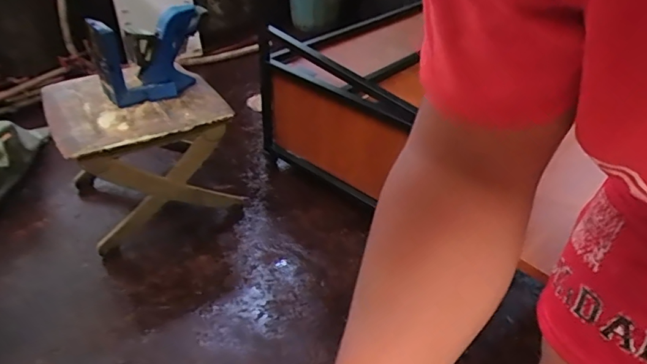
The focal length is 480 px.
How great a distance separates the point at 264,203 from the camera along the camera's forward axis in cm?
156.1

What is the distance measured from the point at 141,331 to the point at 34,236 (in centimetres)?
51.4

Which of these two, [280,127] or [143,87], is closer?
[143,87]

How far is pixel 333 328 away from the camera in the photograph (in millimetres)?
1149

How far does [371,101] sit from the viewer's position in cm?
136.5

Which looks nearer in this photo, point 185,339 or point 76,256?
point 185,339

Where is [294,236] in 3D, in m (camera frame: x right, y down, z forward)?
(-0.087, 0.164, 1.441)

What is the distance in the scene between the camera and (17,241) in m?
1.37

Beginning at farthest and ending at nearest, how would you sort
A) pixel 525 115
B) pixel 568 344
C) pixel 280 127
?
pixel 280 127 > pixel 568 344 > pixel 525 115

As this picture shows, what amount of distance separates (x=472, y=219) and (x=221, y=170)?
1563mm

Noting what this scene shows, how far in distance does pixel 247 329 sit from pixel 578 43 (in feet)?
3.51

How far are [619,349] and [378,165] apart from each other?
3.547 ft

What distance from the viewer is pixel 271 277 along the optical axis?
1.30 m

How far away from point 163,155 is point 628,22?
1.68 metres

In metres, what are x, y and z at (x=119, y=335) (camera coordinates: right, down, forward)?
(-0.485, 0.365, 1.144)

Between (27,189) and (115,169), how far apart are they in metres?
0.61

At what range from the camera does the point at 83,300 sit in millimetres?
1224

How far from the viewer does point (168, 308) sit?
3.941 feet

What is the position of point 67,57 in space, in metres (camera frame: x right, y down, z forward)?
(-1.182, -0.575, 2.215)

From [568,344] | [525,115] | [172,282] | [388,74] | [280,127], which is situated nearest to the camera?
[525,115]

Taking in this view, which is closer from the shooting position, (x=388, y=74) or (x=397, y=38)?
(x=388, y=74)

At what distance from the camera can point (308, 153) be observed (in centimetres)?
161.7

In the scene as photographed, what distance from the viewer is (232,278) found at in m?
1.29
